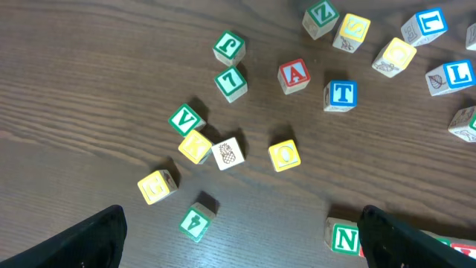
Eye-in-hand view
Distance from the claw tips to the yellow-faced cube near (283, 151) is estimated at 7.4 inches.
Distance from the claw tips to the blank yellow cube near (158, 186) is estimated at 8.3 inches.
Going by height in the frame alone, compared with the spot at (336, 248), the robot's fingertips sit higher.
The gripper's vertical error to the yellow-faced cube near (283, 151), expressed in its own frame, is 2.6 inches down.
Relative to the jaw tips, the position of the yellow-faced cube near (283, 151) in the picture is higher.
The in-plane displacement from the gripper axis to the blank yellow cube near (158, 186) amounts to 3.7 inches left and 4.2 inches down.
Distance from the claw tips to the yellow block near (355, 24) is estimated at 11.4 inches.
